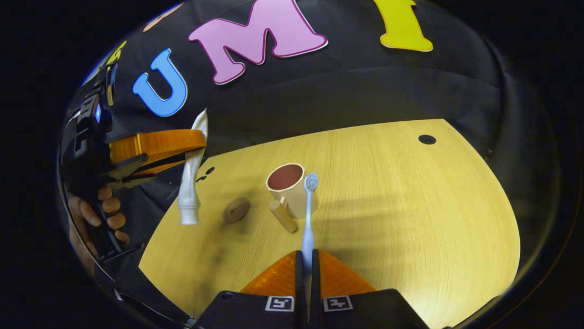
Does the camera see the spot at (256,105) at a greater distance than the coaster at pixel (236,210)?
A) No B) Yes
B
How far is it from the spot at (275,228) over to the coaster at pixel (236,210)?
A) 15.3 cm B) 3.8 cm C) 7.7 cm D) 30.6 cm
A
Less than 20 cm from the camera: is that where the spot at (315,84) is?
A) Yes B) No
B
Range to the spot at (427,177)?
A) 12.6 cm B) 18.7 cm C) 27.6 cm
C
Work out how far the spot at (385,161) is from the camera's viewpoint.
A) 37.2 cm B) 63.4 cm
A
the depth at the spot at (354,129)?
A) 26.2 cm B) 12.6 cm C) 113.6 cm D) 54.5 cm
D
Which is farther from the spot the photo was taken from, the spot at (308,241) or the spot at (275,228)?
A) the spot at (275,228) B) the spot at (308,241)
A
